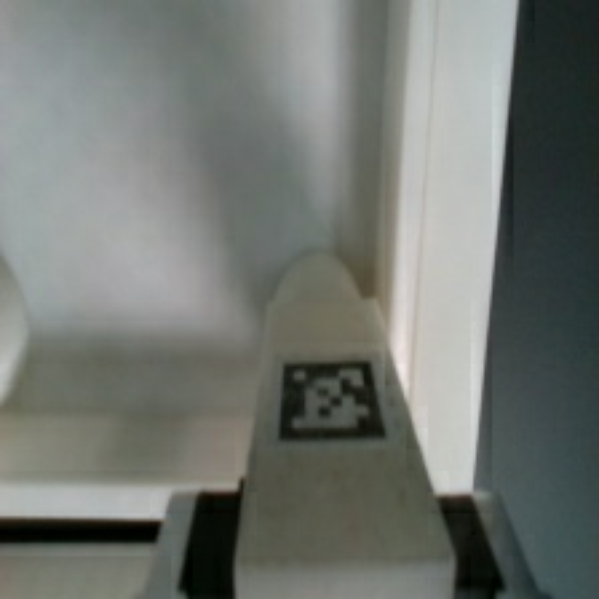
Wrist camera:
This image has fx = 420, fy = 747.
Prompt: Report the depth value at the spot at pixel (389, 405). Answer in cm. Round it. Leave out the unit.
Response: 8

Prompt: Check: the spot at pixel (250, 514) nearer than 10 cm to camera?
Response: yes

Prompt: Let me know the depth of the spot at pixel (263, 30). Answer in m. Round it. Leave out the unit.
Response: 0.13

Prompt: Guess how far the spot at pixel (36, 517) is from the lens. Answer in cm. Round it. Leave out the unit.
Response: 13

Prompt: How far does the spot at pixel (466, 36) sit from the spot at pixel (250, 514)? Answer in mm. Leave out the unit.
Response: 85

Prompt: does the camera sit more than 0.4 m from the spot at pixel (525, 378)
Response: no

